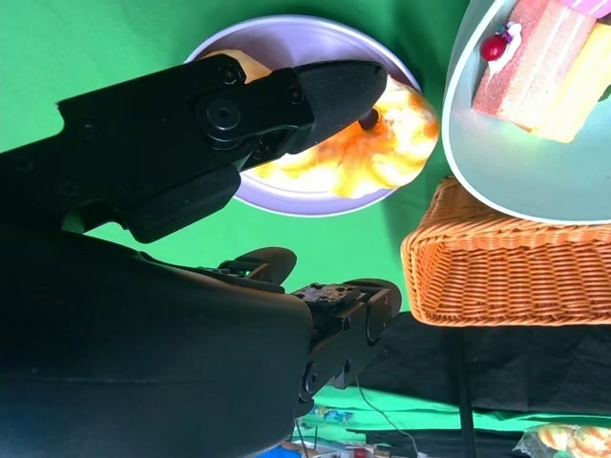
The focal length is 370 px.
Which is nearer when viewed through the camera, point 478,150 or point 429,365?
point 478,150

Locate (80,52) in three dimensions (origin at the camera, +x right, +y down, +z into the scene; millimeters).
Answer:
(-166, -127, 264)

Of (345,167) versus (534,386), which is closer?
(345,167)

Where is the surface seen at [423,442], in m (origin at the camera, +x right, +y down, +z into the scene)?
(0.309, 0.586, 1.004)

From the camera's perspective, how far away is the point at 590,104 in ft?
0.732

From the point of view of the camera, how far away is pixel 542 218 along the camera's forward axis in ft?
0.759

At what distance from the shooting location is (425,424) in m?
0.883

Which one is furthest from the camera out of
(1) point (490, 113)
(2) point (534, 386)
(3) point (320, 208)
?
(2) point (534, 386)

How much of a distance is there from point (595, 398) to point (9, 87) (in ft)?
3.221

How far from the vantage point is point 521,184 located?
239mm

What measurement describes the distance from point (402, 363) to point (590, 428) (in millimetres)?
366

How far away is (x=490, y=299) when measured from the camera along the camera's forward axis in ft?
1.271

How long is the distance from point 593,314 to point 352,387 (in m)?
0.571

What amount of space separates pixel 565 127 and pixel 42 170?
0.904 ft

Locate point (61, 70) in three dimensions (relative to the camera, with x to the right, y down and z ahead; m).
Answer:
(-0.188, -0.120, 0.276)

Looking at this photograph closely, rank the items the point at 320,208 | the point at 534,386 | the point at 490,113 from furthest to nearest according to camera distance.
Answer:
the point at 534,386 → the point at 320,208 → the point at 490,113

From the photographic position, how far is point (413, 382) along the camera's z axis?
798 millimetres

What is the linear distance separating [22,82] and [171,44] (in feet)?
0.448

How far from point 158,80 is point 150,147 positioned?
1.4 cm

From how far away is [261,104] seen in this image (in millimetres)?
82

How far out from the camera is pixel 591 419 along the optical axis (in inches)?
27.37

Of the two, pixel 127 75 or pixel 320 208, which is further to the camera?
pixel 320 208

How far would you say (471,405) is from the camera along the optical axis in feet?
2.438
